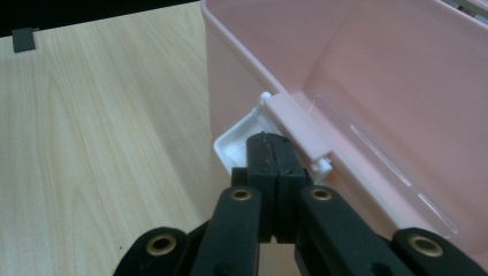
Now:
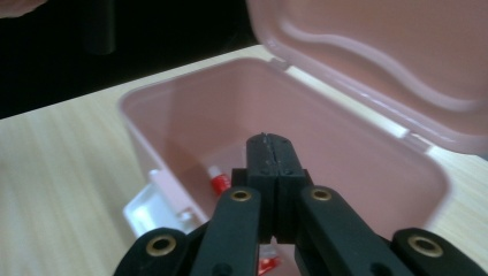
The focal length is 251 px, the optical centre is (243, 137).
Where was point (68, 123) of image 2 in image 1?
[119, 42]
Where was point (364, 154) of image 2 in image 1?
out of view
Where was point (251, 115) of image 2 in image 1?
[340, 54]
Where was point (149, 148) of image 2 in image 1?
[253, 62]
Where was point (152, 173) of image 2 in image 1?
[265, 96]
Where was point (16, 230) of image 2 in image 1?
[68, 150]
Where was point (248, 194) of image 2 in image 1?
on the gripper
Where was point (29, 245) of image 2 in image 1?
[81, 168]
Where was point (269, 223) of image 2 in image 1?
on the gripper
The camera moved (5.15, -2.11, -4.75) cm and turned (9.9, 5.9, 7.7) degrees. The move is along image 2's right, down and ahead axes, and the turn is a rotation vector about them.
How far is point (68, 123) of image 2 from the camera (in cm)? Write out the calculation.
In image 1: (119, 42)
Lens distortion: small
Corrected for the turn = (119, 42) rotated by (-9.9, -5.9, -7.7) degrees = (82, 104)
Disparity in y = 104 − 123 = -19 px
Pixels from centre = 104 − 137 = -33 px
Depth = (focal length × move down − pixels from centre × move ahead) ÷ disparity = (251 × (-2.11) − (-33) × (-4.75)) ÷ (-19) = (-529.61 − 156.75) ÷ (-19) = -686.36 ÷ (-19) = 36.1 cm
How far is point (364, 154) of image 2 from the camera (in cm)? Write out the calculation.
In image 1: out of view, so can't triangulate
Depth by eye ≈ 21.9 cm
